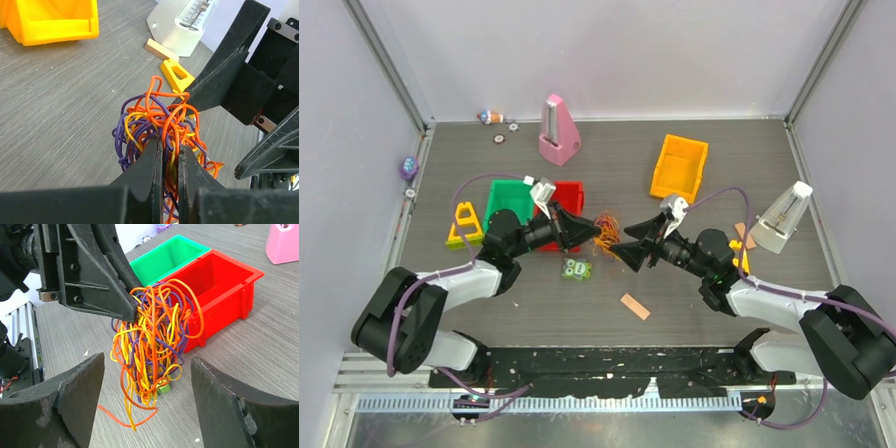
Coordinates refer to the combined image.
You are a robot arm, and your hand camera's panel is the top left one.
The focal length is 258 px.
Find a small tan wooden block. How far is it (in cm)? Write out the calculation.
Pixel: (162, 50)
Endpoints: (146, 42), (177, 62)
Size in the image = √((177 − 146)² + (62 − 42)²) = 37 px
Actual size ≈ 7.3 cm
Distance from the camera = focal length × actual size ÷ size in the image = 258 × 7.3 ÷ 37 = 50.9 cm
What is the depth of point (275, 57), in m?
0.228
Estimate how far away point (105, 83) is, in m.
0.401
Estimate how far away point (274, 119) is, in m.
0.236
